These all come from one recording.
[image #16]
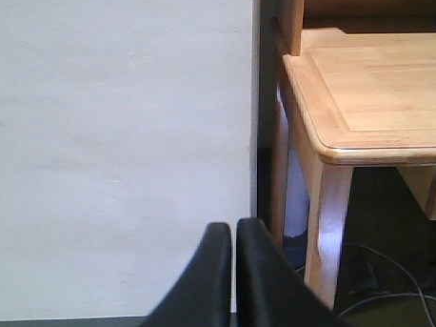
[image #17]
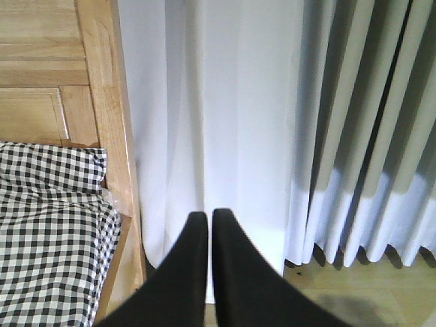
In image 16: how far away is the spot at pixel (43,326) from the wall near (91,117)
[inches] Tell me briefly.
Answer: Roughly 18.6 inches.
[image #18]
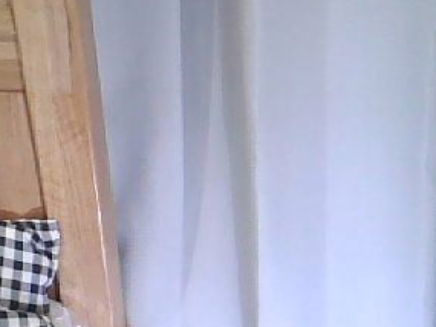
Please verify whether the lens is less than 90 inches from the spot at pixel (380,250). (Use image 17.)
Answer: yes
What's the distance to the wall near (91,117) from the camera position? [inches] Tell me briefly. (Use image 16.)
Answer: 32.9 inches from the camera.
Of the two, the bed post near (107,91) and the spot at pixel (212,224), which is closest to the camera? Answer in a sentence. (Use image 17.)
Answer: The spot at pixel (212,224) is nearer.
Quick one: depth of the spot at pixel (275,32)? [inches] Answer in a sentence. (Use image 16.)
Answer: The depth is 34.3 inches.
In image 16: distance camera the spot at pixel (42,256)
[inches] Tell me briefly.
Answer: 39.9 inches.
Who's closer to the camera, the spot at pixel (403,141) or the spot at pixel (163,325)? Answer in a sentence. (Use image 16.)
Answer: The spot at pixel (163,325) is closer to the camera.
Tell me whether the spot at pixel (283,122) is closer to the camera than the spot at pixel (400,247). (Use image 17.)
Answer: yes
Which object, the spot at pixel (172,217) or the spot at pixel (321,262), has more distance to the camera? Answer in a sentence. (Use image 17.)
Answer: The spot at pixel (321,262) lies farther out.
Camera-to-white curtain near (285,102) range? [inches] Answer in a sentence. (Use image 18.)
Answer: That's 34.0 inches.
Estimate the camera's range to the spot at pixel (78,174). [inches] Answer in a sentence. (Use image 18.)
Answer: The spot at pixel (78,174) sits about 32.6 inches away.
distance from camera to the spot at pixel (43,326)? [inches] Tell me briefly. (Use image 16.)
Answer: 39.9 inches from the camera.
